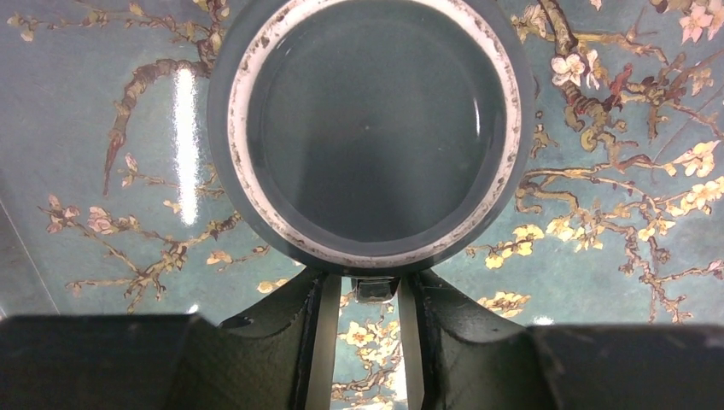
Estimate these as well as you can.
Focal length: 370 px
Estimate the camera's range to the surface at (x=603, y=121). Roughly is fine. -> Roughly 18 cm.
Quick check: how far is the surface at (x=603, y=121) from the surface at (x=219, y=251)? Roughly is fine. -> approx 21 cm
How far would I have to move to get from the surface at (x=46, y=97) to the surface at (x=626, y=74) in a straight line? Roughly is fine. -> They're about 27 cm apart.
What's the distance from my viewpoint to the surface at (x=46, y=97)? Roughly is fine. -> 16 cm from the camera.
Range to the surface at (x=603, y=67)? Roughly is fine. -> That's 18 cm.
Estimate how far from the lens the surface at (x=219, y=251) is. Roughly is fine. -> Somewhere near 19 cm.
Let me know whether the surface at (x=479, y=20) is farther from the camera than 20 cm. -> no
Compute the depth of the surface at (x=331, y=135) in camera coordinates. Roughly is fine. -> 9 cm.
